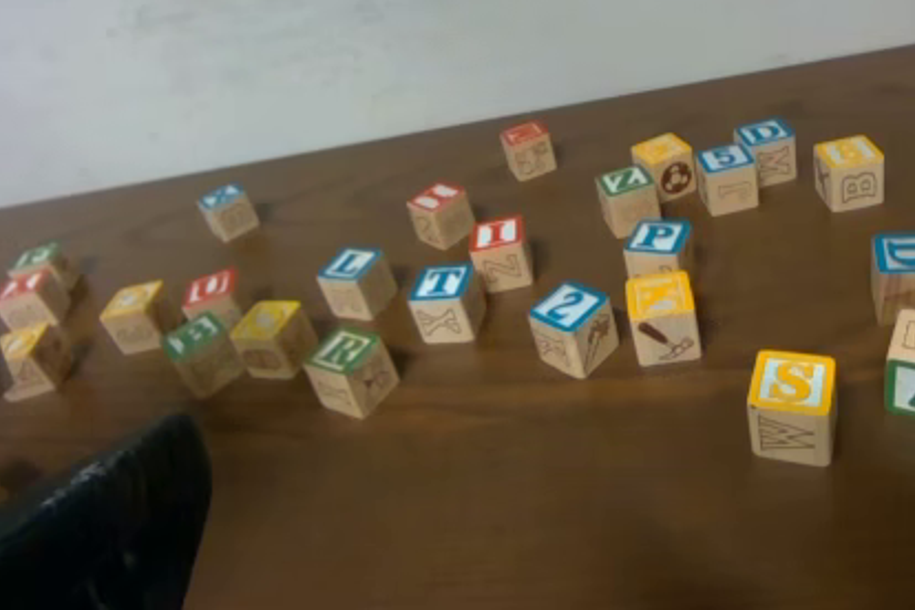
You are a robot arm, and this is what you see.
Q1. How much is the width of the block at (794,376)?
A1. 31mm

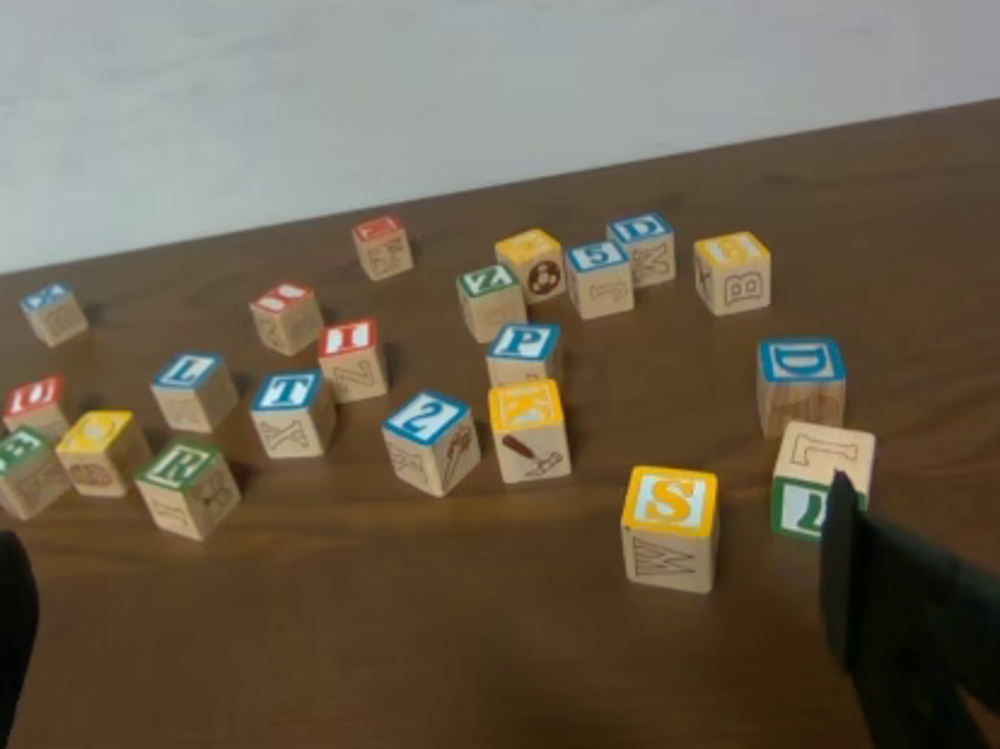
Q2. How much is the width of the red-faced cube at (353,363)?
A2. 31mm

